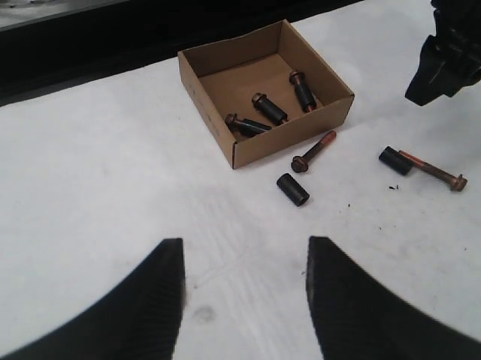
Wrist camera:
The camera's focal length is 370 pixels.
### Compared with the bolt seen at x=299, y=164, is the brown cardboard box seen at x=222, y=73 down or up in the picture?
A. down B. up
B.

### Against the bolt, is the brown cardboard box seen at x=222, y=73 positioned right or left in this shot?
A. left B. right
A.

### Is the brown cardboard box seen at x=222, y=73 under 20cm across?
A. Yes B. No
A.

